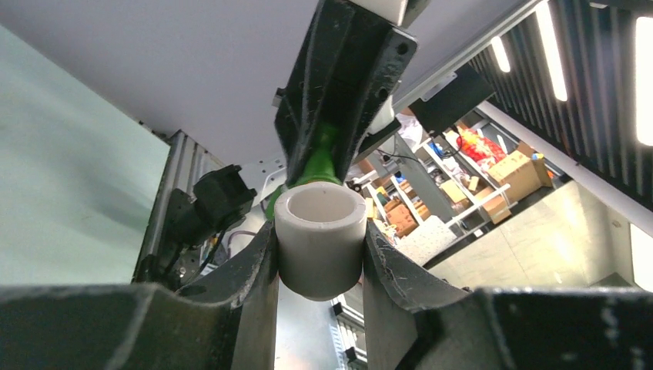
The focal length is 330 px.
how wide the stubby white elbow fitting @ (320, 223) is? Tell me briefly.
3cm wide.
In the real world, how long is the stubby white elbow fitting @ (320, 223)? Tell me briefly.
It's 4cm long.
